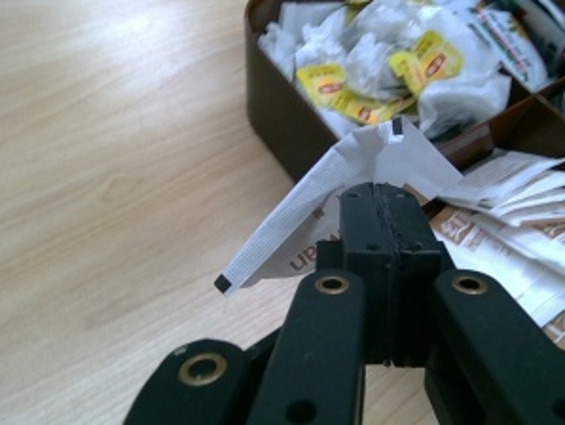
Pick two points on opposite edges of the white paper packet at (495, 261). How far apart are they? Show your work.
Actual size ~ 6.8 cm
Edges: (433, 219), (564, 308)
Size in pixels = sqrt((564 - 433)**2 + (308 - 219)**2) = 158 px
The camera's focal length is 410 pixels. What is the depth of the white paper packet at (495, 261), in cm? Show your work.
Distance from the camera = focal length * actual size / size in pixels = 410 * 6.8 / 158 = 17.6 cm
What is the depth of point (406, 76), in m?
0.213
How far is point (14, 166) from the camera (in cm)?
20.6
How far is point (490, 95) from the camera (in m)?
0.211
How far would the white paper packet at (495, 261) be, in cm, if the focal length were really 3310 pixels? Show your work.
Distance from the camera = focal length * actual size / size in pixels = 3310 * 6.8 / 158 = 142.5 cm
